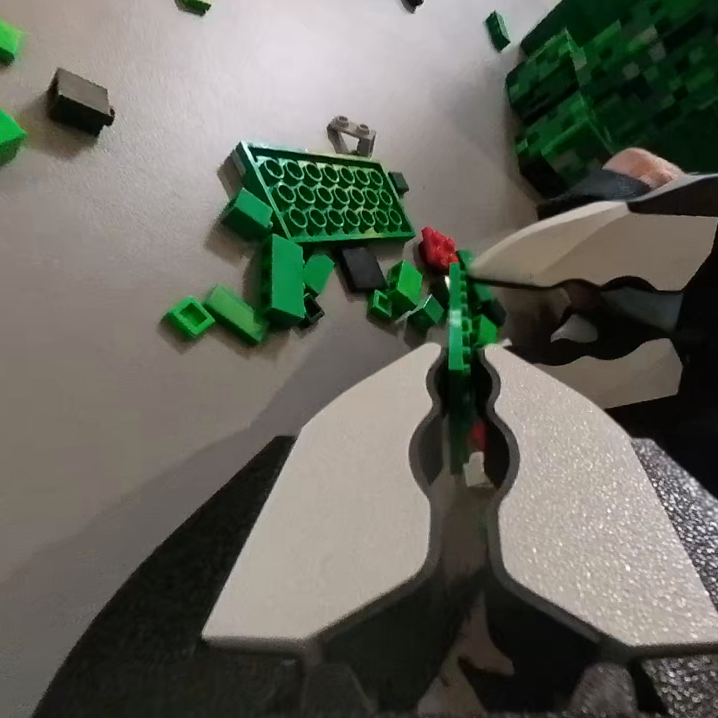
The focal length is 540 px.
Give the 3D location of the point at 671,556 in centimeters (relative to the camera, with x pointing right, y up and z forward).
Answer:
(4.3, -2.7, 6.5)

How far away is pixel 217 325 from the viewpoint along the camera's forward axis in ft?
0.472

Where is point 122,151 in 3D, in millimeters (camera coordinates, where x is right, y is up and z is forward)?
(-54, 50, 148)

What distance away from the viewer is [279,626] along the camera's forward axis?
6.6cm

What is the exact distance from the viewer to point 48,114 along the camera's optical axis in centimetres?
13.9

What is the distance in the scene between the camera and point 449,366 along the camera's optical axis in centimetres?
12.5

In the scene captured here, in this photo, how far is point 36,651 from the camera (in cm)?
9.7

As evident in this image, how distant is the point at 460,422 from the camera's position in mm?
127

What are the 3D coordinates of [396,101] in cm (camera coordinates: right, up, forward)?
(2.1, 11.7, 25.4)

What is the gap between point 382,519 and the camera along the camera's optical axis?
79 millimetres

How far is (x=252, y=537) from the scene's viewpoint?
0.079 m

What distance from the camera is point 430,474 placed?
102 millimetres
